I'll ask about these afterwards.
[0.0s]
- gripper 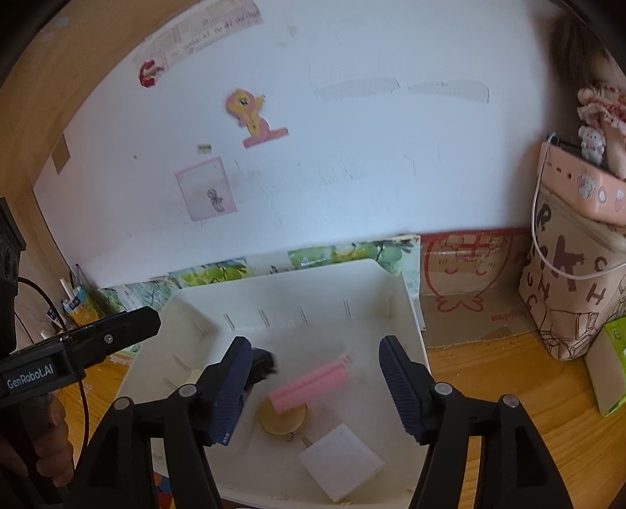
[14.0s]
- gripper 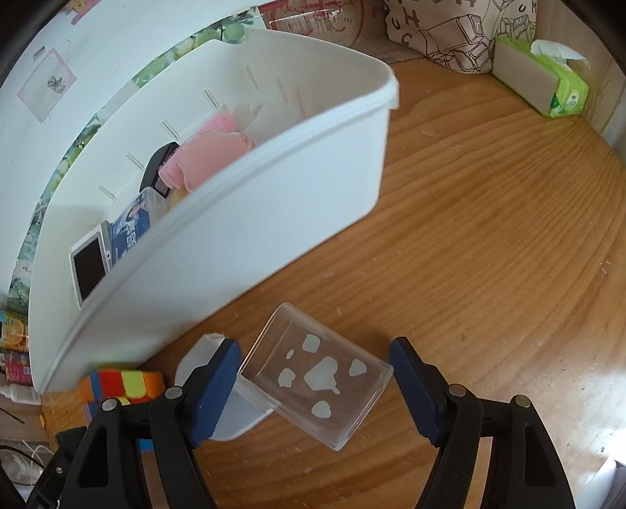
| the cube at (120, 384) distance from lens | 10 cm |
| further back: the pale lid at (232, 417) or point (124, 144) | point (124, 144) |
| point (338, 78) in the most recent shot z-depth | 10 cm |
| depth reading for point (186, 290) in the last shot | 10 cm |
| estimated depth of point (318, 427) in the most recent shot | 10 cm |
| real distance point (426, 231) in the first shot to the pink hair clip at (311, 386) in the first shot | 21 cm |
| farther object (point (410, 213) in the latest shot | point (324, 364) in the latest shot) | point (410, 213) in the latest shot |
